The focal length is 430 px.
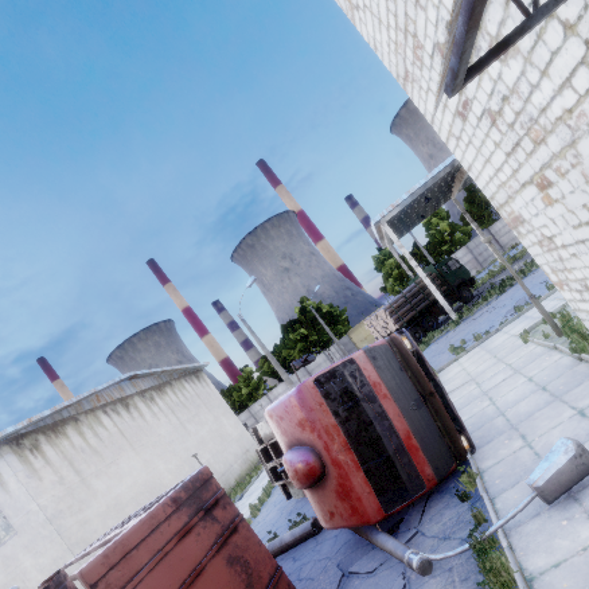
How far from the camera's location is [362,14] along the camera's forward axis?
9.14m

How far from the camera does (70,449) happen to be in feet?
59.4

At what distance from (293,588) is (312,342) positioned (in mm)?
42838

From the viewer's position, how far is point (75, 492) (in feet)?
55.3

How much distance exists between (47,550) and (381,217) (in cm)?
2298

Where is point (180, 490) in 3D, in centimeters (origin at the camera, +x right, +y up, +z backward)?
(-165, -288, -612)

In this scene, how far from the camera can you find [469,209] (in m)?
53.8

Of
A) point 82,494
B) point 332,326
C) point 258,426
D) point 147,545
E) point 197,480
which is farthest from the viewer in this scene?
point 332,326

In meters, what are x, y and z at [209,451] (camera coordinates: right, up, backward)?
(-5.10, -9.59, -25.48)

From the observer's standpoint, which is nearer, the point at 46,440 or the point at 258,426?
the point at 258,426

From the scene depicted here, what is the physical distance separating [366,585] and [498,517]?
244 centimetres

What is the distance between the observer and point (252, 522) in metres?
15.4

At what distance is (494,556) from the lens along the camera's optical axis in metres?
4.51

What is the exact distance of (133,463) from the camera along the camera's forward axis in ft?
66.4

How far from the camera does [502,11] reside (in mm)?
4930

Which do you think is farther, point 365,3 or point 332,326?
point 332,326

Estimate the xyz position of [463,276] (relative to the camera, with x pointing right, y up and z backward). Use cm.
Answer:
(1276, 120, -3187)

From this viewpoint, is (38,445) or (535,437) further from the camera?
(38,445)

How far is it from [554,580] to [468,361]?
1188 centimetres

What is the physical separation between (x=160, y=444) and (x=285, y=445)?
1646 centimetres

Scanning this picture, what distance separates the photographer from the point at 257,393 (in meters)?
51.5

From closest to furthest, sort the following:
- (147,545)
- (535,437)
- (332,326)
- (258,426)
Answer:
(147,545) → (535,437) → (258,426) → (332,326)

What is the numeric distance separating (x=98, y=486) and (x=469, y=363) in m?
15.8
